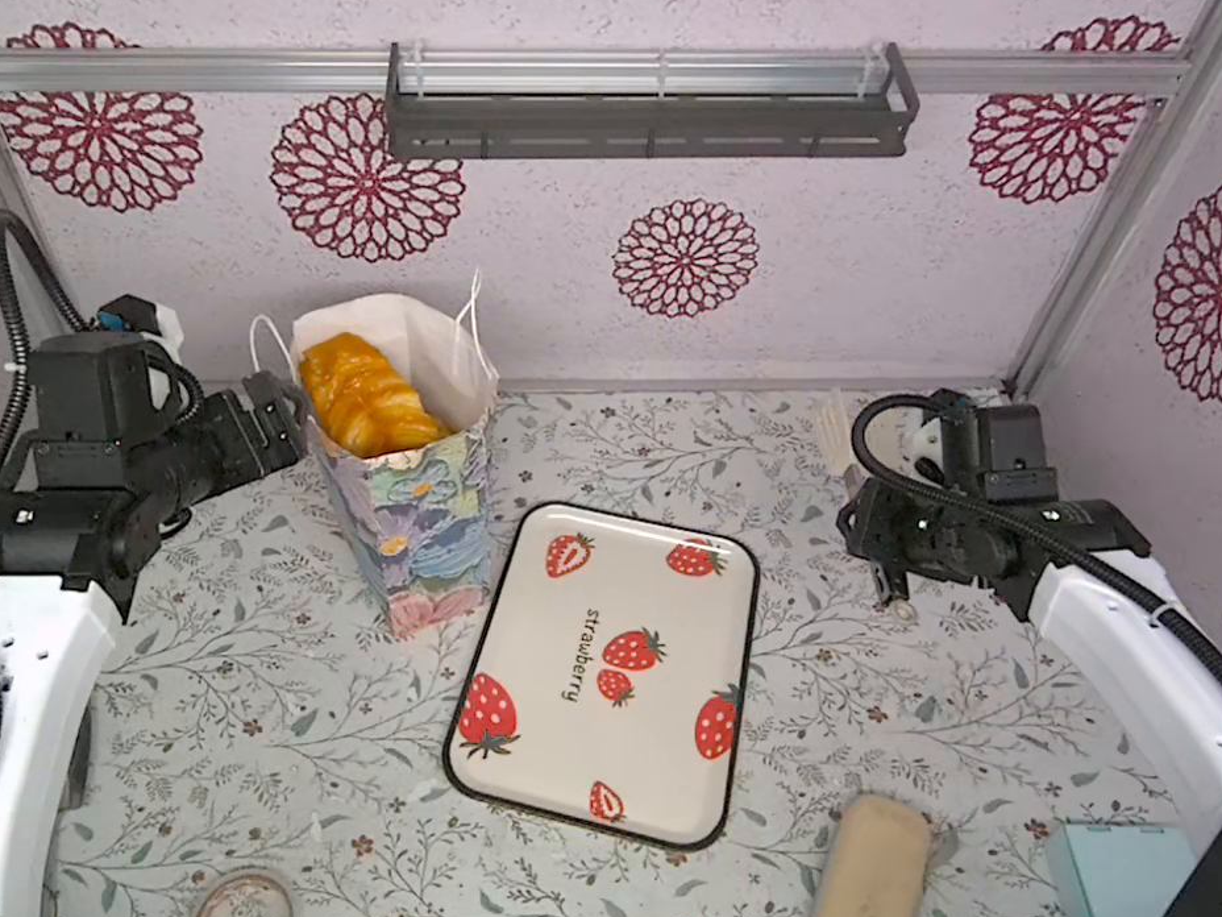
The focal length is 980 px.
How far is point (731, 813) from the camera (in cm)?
89.0
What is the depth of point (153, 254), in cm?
113.1
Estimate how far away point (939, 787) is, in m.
0.916
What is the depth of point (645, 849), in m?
0.876
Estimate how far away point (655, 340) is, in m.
1.246
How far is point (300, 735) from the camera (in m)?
0.949
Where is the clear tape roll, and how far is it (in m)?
(248, 915), 0.843 m
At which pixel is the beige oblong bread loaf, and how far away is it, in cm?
(875, 864), 83.8 cm
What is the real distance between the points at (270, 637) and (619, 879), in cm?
42.4
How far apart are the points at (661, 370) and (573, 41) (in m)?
0.444
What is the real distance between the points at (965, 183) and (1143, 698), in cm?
73.0
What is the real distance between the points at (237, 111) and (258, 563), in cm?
47.3
